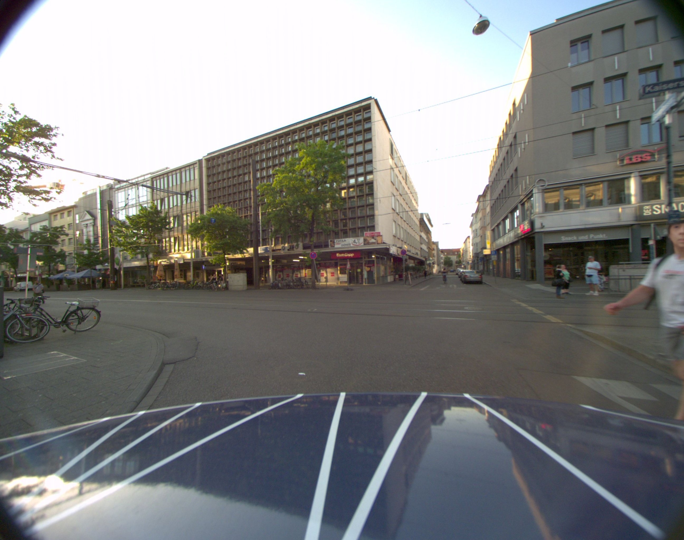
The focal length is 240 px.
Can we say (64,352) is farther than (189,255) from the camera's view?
No

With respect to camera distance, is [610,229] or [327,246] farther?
[327,246]

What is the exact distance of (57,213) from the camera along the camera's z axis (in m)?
52.5

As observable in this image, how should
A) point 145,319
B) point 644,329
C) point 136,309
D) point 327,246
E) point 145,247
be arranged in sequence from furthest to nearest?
point 145,247
point 327,246
point 136,309
point 145,319
point 644,329

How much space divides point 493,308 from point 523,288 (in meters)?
9.88

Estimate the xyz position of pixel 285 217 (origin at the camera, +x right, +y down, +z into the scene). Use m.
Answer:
(-4.38, -4.16, 18.19)

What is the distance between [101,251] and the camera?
38.1 m

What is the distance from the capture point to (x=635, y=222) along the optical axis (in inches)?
613

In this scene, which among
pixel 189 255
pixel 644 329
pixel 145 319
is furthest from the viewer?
pixel 189 255

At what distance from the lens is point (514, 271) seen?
2577 centimetres

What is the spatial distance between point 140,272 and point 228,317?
1631 inches

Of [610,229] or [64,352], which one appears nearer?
[64,352]

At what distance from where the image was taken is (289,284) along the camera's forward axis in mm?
22541

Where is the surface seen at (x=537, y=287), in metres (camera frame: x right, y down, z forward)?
(13.84, 1.03, 17.11)

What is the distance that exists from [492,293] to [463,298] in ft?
11.8

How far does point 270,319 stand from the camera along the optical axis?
8861mm

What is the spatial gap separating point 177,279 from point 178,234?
659cm

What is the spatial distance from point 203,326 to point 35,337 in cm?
376

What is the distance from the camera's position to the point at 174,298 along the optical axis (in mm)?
19571

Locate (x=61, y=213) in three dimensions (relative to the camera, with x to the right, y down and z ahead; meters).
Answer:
(-60.64, -12.64, 51.65)

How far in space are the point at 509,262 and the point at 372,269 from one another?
56.7ft

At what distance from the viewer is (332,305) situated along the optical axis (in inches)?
471

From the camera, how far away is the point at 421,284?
27910mm
